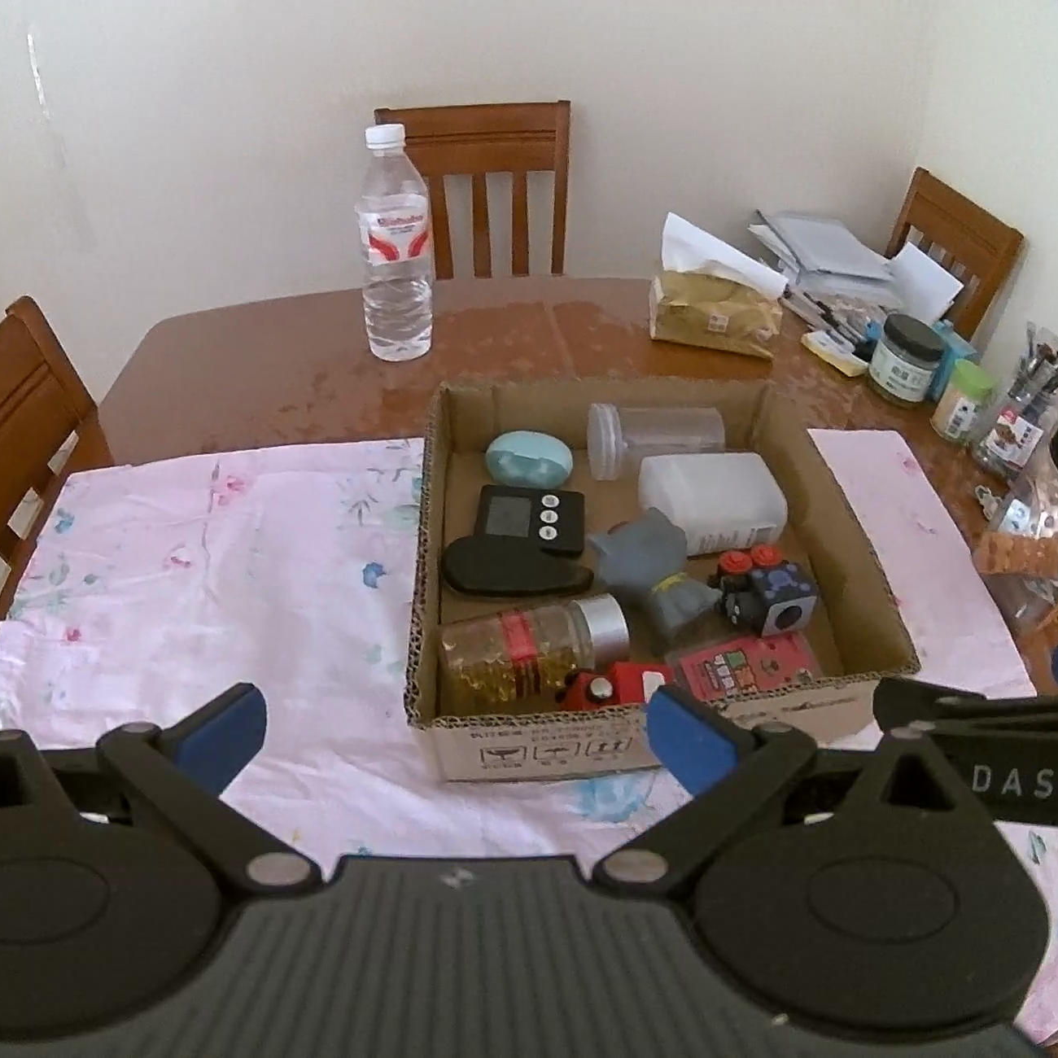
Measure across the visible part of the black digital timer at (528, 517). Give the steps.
Real size ≈ 6.8 cm
Edge pixels: (478, 509), (584, 526)
Apparent size = √((584 − 478)² + (526 − 509)²) = 107 px
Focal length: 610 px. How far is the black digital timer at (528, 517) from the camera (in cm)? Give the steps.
Distance = focal length × real size ÷ apparent size = 610 × 6.8 ÷ 107 = 38.8 cm
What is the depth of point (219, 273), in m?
1.22
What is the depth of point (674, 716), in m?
0.12
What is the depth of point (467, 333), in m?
0.58
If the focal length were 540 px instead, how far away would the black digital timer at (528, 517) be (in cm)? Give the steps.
Distance = focal length × real size ÷ apparent size = 540 × 6.8 ÷ 107 = 34.3 cm
